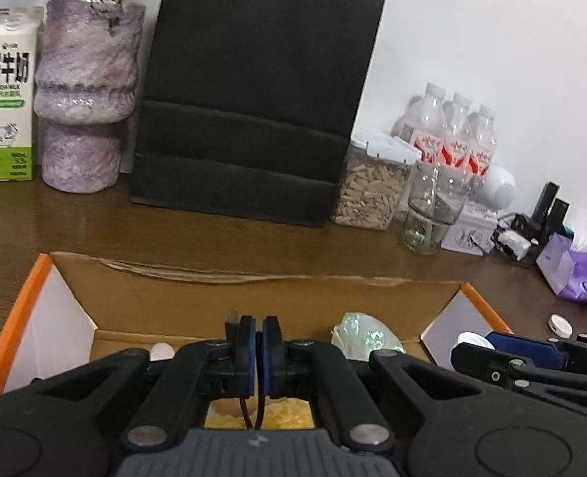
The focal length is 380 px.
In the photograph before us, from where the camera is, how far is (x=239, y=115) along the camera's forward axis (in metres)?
0.419

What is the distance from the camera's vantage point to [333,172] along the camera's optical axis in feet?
1.548

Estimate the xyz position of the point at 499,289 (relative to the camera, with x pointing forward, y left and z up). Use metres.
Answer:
(0.481, -0.295, -0.072)

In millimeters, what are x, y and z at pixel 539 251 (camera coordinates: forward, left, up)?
(610, -469, -26)

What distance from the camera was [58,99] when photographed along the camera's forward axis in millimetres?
346

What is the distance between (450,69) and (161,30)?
0.454 m

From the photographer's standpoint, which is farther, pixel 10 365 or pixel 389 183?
pixel 389 183

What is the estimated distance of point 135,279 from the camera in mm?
229

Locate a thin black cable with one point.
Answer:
(261,409)

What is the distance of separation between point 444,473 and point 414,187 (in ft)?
1.672

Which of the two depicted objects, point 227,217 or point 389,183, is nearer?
point 227,217

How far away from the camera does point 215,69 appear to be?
0.388 meters

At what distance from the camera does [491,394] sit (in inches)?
2.75

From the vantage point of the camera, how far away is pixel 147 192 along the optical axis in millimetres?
433

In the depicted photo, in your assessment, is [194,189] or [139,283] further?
[194,189]

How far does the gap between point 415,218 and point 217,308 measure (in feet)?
1.180

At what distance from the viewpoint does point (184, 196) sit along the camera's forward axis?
447 millimetres

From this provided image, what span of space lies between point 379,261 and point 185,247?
0.236 metres
